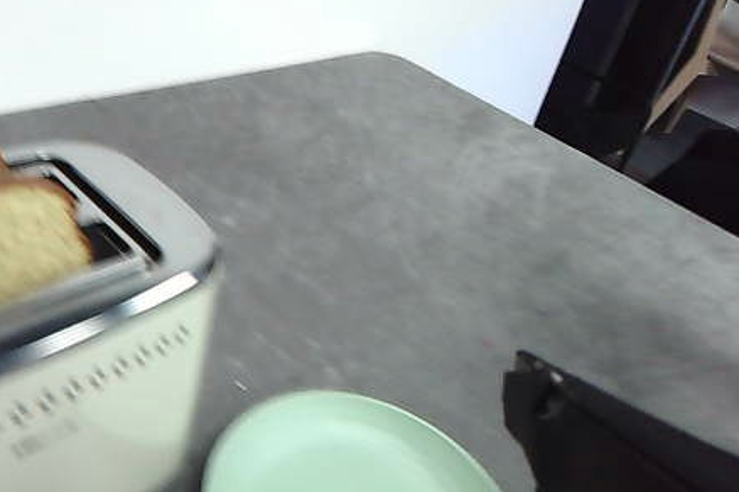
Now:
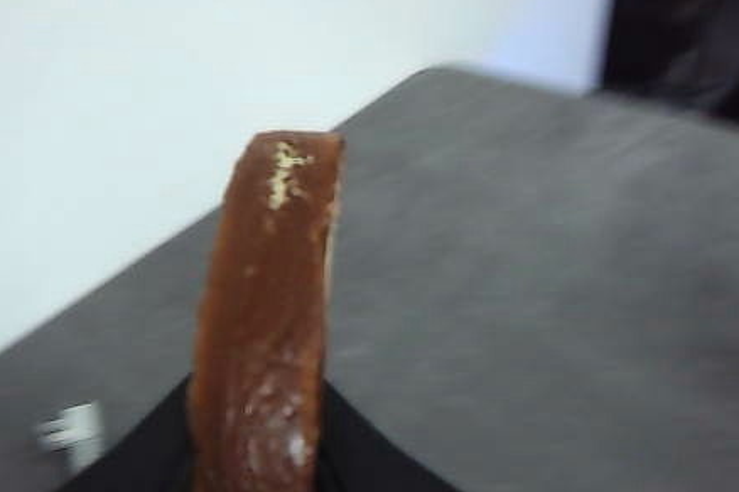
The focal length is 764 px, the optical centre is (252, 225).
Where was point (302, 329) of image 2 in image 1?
moved
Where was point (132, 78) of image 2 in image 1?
out of view
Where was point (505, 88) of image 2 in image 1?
[439, 85]
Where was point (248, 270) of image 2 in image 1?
moved
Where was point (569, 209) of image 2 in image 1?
[455, 181]
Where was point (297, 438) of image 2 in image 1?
moved
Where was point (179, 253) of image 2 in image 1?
[100, 109]
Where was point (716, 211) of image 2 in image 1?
[577, 218]
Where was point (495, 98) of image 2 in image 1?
[427, 89]
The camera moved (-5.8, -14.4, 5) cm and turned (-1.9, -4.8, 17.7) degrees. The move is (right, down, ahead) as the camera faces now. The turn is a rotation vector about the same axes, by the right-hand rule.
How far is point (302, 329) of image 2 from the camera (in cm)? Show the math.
Match in image 1: it moved, so can't triangulate
Depth by eye ≈ 9.3 cm
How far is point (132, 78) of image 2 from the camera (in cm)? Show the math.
Match in image 1: out of view, so can't triangulate
Depth by eye ≈ 74.7 cm
